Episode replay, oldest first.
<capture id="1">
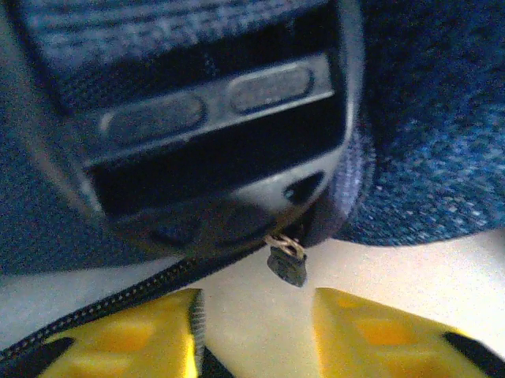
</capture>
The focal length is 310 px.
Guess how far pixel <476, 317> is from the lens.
102 mm or so.
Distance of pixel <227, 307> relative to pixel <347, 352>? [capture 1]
52 mm or so.
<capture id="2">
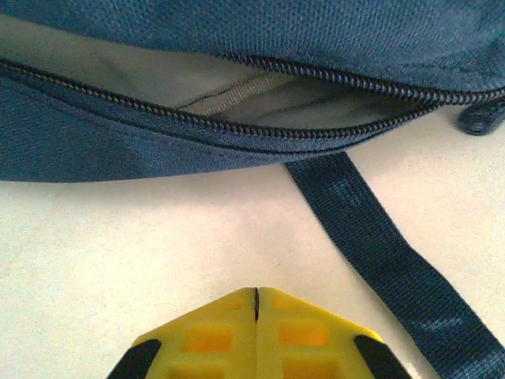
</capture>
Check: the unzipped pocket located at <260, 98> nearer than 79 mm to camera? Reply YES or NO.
NO.
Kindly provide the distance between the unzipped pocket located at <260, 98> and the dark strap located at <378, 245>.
They're about 72 mm apart.
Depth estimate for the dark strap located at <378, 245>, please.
About 117 mm from the camera.
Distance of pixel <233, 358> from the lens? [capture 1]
It's 103 mm away.
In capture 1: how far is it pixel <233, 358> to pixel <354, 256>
Somewhere around 54 mm.
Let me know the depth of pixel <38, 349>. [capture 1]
The depth is 61 mm.
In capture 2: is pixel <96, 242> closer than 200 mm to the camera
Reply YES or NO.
YES.
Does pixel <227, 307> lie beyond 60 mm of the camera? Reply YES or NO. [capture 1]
YES.
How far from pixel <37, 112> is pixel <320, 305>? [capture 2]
Looks like 116 mm.
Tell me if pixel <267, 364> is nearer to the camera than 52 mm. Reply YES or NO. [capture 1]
NO.
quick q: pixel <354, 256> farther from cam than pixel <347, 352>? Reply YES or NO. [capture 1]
YES.
